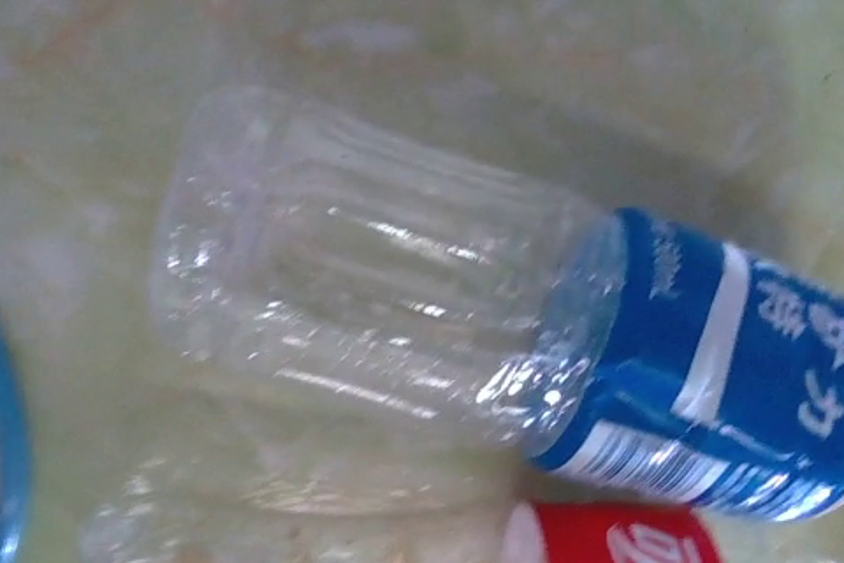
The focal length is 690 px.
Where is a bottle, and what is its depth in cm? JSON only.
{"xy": [326, 229], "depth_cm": 18.4}
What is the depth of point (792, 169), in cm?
20.0
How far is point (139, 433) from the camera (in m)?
0.198
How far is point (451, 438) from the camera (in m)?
0.207
